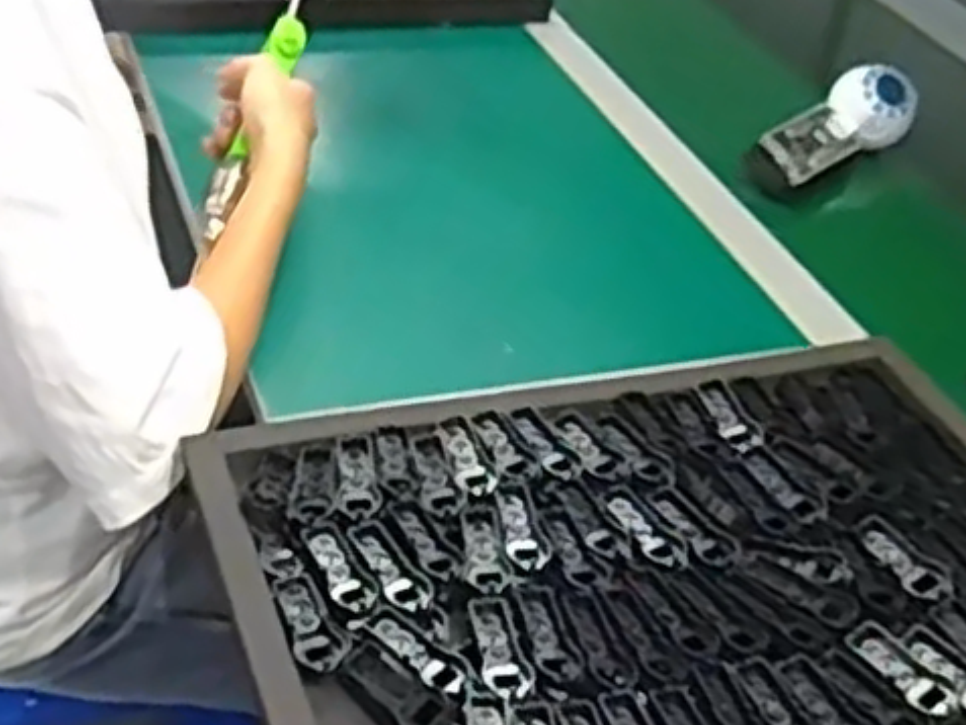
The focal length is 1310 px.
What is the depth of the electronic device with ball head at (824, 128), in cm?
97.3
